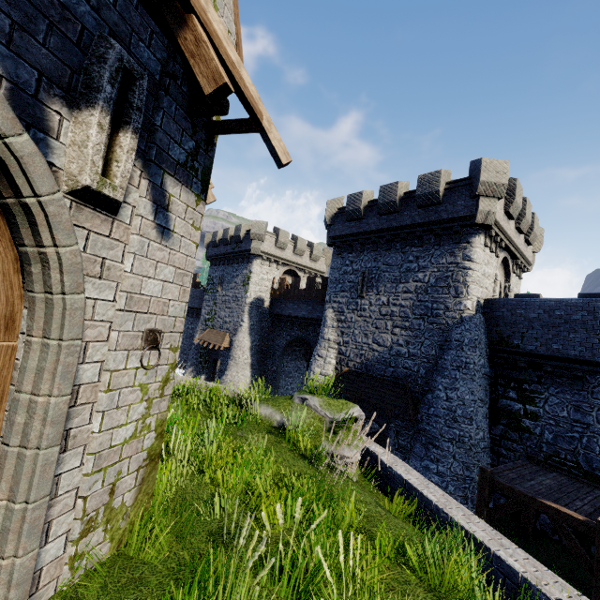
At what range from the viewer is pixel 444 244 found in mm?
16344

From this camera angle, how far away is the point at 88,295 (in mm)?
2545

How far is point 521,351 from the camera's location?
555 inches

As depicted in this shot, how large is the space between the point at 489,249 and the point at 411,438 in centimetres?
1100

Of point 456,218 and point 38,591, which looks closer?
point 38,591

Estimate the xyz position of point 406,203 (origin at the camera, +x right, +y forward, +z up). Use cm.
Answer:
(635, 1791, 574)

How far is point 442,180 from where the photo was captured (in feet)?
53.1

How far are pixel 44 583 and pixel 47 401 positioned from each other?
1691 millimetres

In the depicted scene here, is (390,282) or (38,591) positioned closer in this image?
(38,591)

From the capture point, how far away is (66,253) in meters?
2.08

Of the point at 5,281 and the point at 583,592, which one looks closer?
the point at 5,281

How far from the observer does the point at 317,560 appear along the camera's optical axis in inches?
124

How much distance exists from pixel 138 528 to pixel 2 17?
4464mm

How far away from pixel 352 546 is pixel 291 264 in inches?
1179

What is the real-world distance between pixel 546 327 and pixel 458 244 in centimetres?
549

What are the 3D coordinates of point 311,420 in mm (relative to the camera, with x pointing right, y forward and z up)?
(290, 7414, -2977)

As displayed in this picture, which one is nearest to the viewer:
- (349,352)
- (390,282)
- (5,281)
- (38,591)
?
(5,281)

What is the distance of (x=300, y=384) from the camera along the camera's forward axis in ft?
103

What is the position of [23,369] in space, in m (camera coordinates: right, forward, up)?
(-1.94, 2.11, -0.49)

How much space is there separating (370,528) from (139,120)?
5633 millimetres

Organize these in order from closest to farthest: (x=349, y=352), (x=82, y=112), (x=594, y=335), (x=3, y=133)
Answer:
(x=3, y=133), (x=82, y=112), (x=594, y=335), (x=349, y=352)

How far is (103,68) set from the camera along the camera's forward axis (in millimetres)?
2346

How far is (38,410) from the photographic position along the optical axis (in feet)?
6.84
